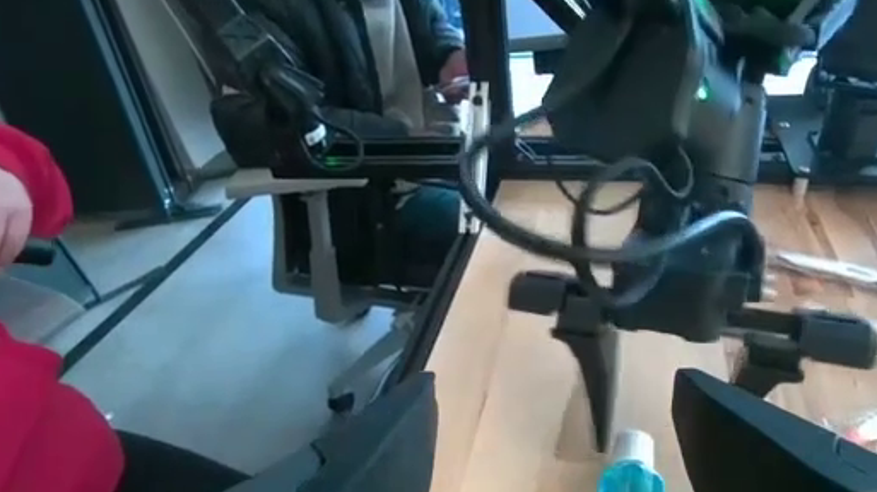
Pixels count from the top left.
Moving straight along its axis, the tool tip reaches the level of the white cap after 164 mm.
Centering the tool tip on the white cap calls for a sideways translation of 56 mm to the right.
The gripper's vertical error to the white cap, expressed in its own frame, is 135 mm down.
